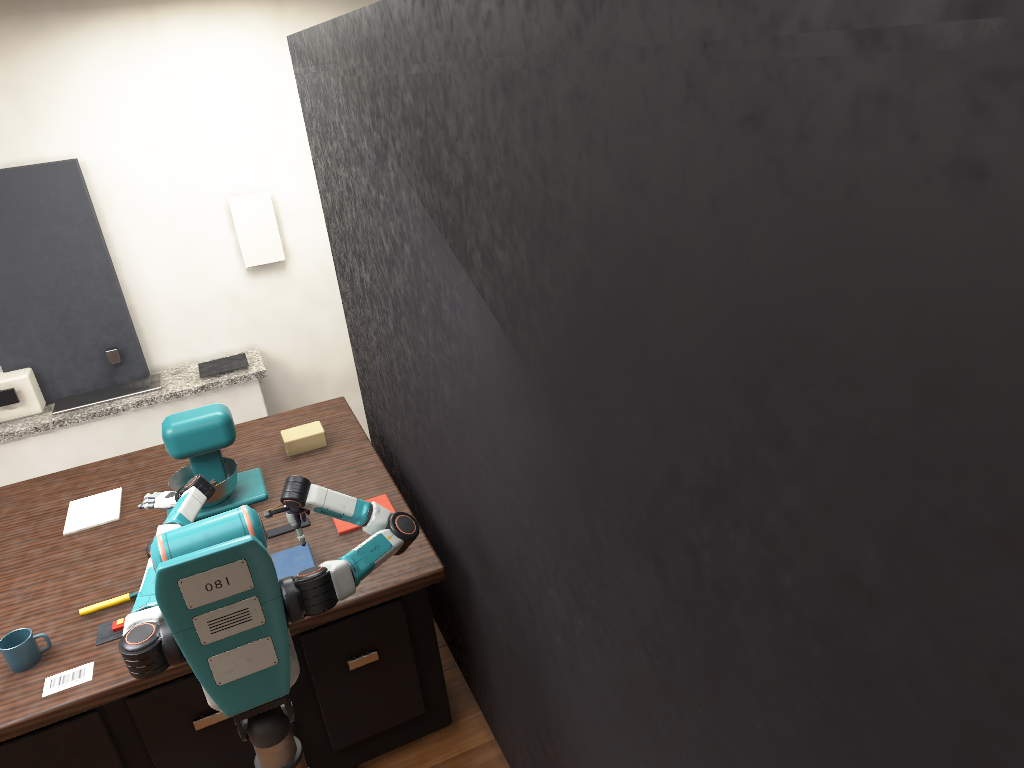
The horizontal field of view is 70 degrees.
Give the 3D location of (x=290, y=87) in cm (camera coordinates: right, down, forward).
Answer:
(-124.2, -166.2, 412.9)

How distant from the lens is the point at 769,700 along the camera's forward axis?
3.252ft

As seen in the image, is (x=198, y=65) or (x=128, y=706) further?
(x=198, y=65)

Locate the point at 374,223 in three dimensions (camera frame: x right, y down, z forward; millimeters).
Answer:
(-460, -537, 2464)

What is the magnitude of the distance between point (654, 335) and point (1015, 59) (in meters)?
0.560

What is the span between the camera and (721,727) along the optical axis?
3.727 feet

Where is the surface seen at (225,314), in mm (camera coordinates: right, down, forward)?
(-1715, -416, 4410)

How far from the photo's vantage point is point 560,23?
1036mm

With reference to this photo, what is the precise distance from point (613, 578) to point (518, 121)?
0.836 m

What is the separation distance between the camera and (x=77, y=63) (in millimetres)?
3701

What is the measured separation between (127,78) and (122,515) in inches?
91.00

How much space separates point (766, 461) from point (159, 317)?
4.157 meters

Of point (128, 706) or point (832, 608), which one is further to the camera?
point (128, 706)

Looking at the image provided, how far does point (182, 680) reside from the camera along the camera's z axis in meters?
2.349

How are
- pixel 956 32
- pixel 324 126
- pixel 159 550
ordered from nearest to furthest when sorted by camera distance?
pixel 956 32, pixel 159 550, pixel 324 126

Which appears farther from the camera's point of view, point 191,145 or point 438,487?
point 191,145

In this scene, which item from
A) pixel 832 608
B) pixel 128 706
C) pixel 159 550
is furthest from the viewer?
pixel 128 706

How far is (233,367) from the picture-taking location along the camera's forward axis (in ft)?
13.876

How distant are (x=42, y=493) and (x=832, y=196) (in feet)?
11.425

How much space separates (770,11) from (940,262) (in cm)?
28.6

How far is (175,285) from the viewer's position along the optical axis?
4.242 m

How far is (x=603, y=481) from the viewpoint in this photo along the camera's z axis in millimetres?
1303

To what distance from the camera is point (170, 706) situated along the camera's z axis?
2.362m
